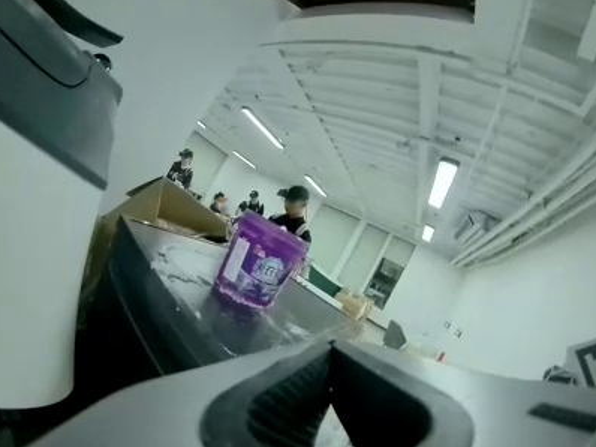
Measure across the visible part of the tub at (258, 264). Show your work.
Actual span ≈ 13.3 cm
Edges: (227, 247), (284, 280)
Apparent span = √((284 - 227)² + (280 - 247)²) = 66 px
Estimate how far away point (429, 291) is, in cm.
419.1
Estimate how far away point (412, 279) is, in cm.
432.9
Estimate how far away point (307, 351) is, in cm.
9.5
